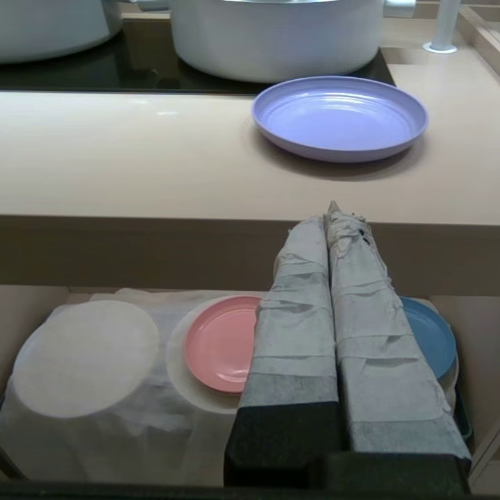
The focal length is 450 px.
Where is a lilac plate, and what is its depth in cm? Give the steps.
Pixel: (338, 119)
Edge pixels: (255, 119), (427, 119)
Size in pixels = 427 − 255 = 172 px
Actual size ≈ 19.0 cm
Depth = focal length × actual size / size in pixels = 450 × 19.0 / 172 = 49.7 cm
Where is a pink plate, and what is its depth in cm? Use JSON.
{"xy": [218, 349], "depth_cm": 76.4}
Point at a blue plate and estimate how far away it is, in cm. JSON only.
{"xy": [430, 328], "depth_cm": 78.0}
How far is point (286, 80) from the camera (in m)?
0.590
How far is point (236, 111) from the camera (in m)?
0.544
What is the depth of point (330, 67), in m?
0.592
